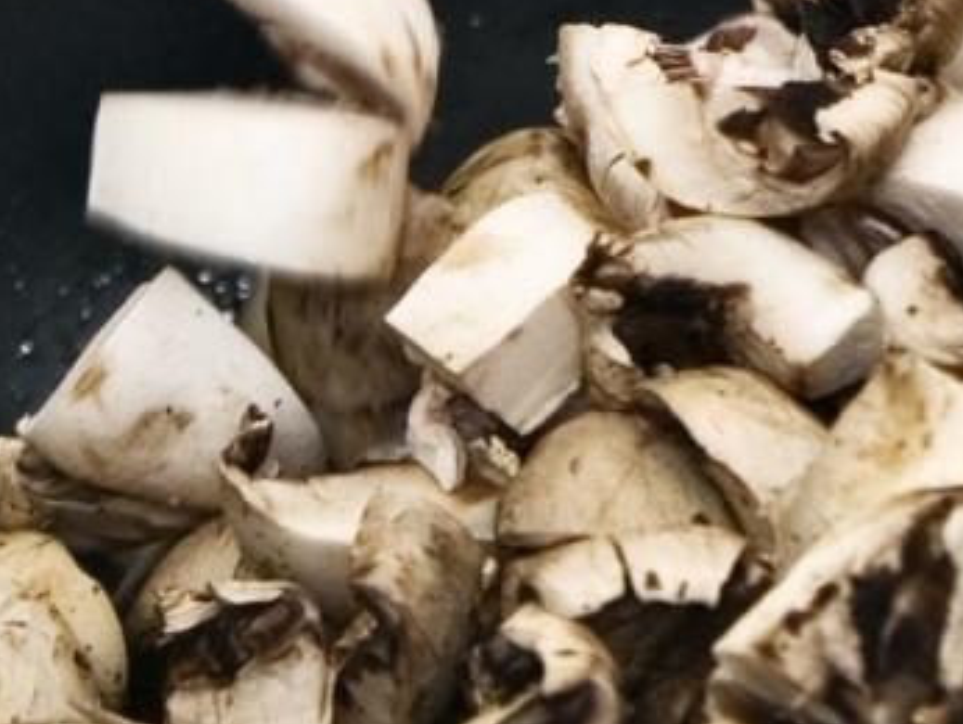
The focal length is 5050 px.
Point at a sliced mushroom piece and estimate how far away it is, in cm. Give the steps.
Location: (251, 179)
Edge pixels: (93, 151), (399, 204)
Apparent size = sqrt((399 - 93)**2 + (204 - 151)**2) = 311 px
Actual size ~ 2.9 cm
Depth = focal length * actual size / apparent size = 5050 * 2.9 / 311 = 47.1 cm
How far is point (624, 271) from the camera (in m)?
0.503
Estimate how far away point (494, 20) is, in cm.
59.3
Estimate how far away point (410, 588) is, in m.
0.473
